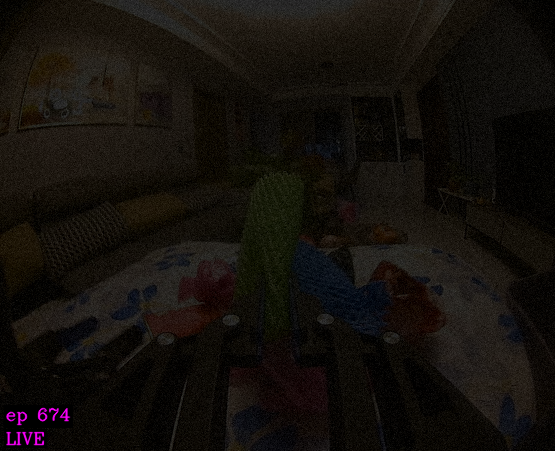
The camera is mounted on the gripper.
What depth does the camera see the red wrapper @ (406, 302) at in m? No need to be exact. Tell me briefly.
0.15 m.
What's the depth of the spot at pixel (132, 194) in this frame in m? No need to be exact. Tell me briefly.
The depth is 1.53 m.
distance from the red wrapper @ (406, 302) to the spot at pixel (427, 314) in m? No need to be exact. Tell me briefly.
They're about 0.03 m apart.
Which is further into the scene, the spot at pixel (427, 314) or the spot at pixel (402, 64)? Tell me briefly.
I'd go with the spot at pixel (402, 64).
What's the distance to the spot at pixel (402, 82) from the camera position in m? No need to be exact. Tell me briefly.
About 2.93 m from the camera.
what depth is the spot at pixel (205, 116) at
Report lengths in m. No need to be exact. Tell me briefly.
2.88 m.
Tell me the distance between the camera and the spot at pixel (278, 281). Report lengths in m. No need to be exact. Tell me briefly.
About 0.11 m.
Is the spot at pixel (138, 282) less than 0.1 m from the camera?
no
